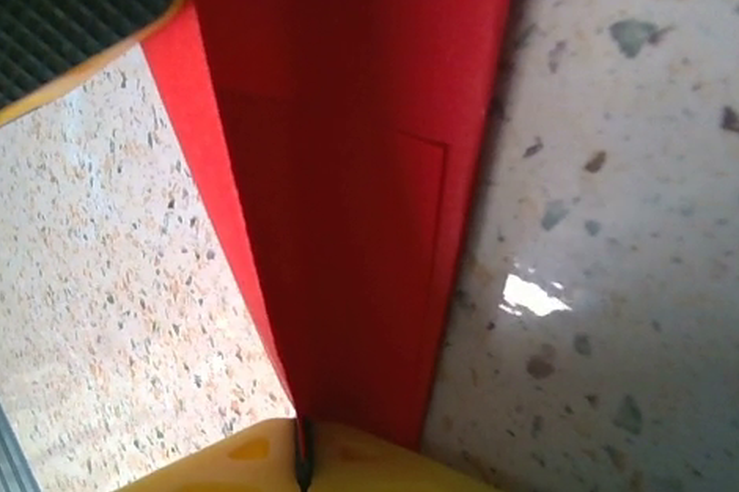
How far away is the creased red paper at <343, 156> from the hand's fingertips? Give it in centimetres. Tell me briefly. Approximately 4.6 cm.
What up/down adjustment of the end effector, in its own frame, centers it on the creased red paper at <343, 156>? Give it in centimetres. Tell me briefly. It's 4.5 cm up in the gripper's frame.
